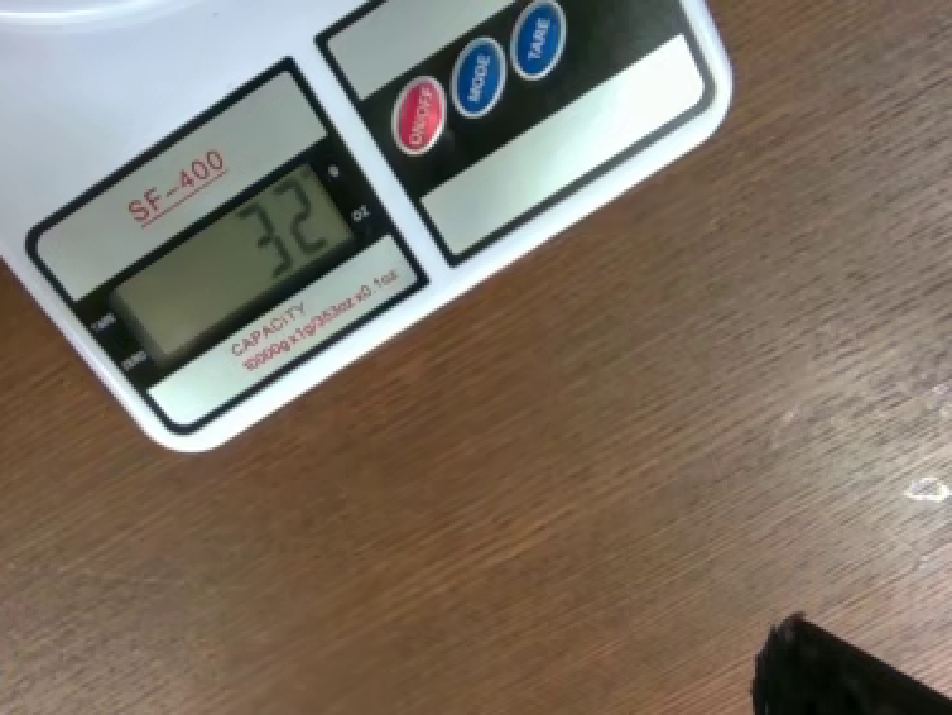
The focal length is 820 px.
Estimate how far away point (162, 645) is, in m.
0.220
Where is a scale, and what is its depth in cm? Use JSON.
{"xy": [266, 114], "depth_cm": 16.8}
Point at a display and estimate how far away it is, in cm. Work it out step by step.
Position in the image: (281, 236)
Edges: (136, 330), (333, 202)
Size in the image = √((333 − 136)² + (330 − 202)²) = 235 px
Actual size ≈ 5.1 cm
Depth = focal length × actual size / size in the image = 820 × 5.1 / 235 = 17.8 cm
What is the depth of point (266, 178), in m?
0.172
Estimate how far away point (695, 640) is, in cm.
22.7
